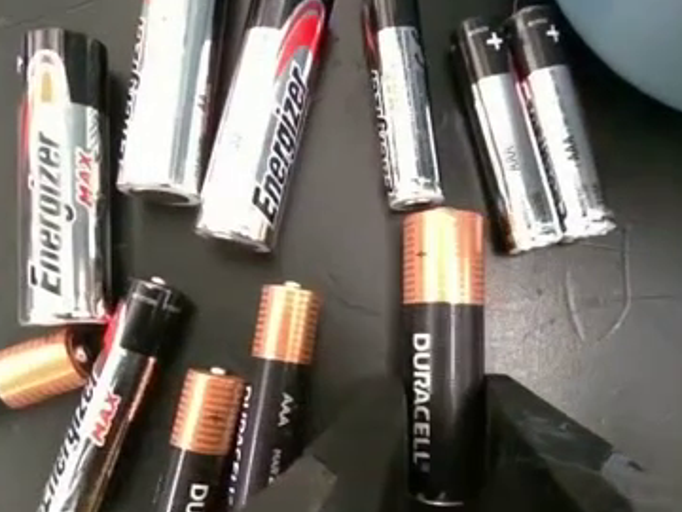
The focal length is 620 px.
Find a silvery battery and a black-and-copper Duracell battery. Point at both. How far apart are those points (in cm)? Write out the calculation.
Silvery battery: pixel (63, 65), depth ≈ 10.4 cm
Black-and-copper Duracell battery: pixel (35, 370), depth ≈ 9.9 cm
Gap in the image plane ≈ 5.2 cm
Depth gap = 10.4 - 9.9 = 0.5 cm
Distance = sqrt(gap in the image plane^2 + depth gap^2) = sqrt(5.2^2 + 0.5^2) = 5.2 cm
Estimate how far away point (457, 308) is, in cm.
10.1
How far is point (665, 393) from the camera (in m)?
0.114
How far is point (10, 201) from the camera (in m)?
0.109
